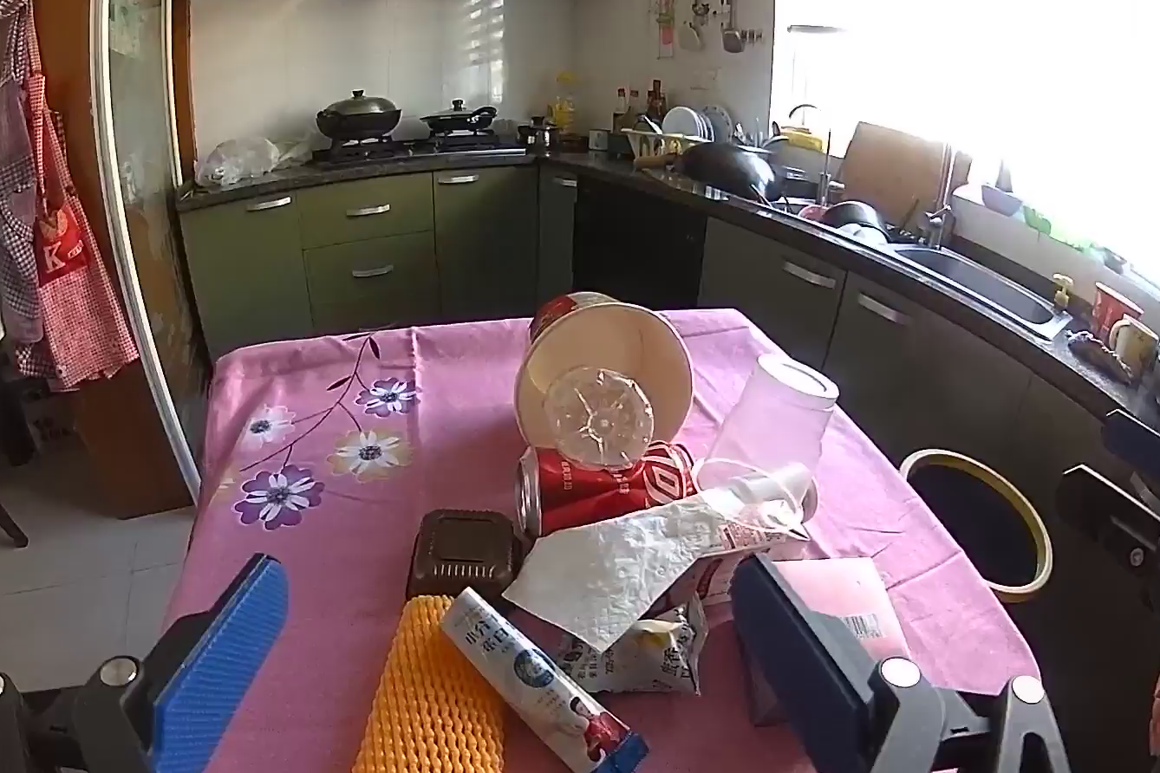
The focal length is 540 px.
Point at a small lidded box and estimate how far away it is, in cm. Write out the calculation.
Pixel: (463, 550)
Edges: (412, 554), (523, 556)
Size in pixels = √((523 − 412)² + (556 − 554)²) = 111 px
Physical size ≈ 6.7 cm
Depth = focal length × physical size ÷ size in pixels = 540 × 6.7 ÷ 111 = 32.6 cm
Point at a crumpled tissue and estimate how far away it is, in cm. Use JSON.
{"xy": [617, 568], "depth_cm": 26.6}
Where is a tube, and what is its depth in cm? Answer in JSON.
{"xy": [544, 698], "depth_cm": 22.3}
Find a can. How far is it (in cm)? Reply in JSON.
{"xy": [591, 485], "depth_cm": 31.5}
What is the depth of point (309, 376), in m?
0.538
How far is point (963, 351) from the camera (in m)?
0.621
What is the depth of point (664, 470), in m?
0.323
